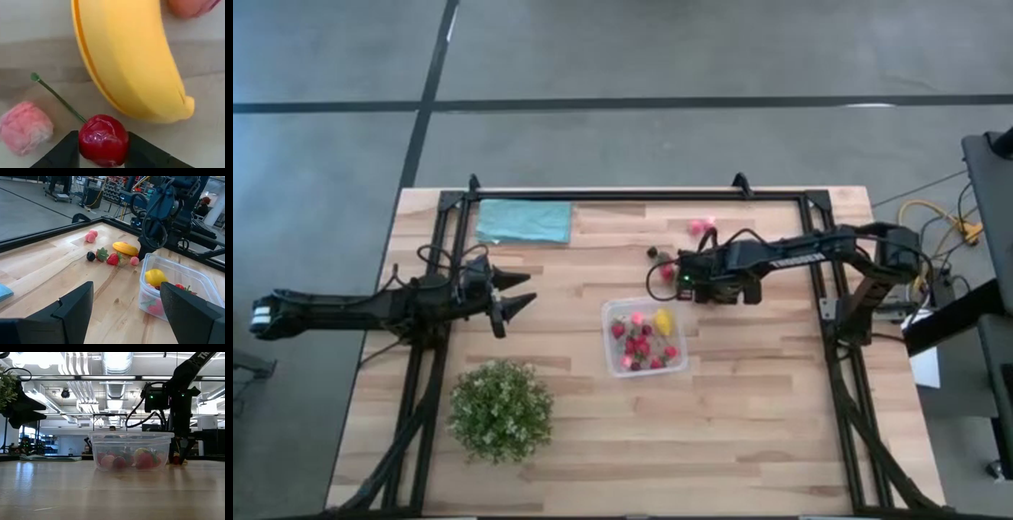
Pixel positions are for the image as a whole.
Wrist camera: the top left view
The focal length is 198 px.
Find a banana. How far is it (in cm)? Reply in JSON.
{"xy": [127, 55], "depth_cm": 7.0}
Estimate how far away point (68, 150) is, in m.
0.079
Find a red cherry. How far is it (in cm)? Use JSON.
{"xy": [103, 141], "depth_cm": 8.9}
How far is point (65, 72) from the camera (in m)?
0.108
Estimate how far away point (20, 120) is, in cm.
10.4
